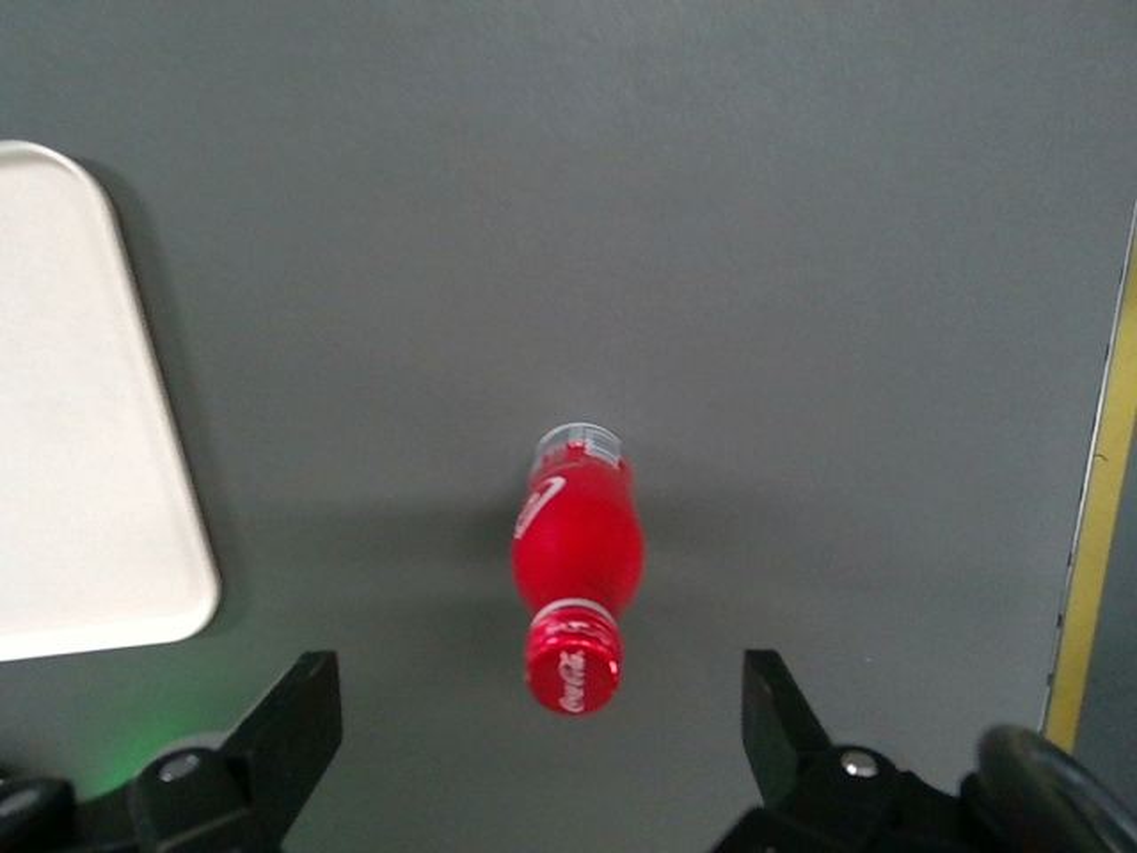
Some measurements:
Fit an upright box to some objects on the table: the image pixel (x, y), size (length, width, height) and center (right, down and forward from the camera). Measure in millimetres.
red coca-cola bottle: [578, 539], [46, 38, 185], [4, 37, 276] mm

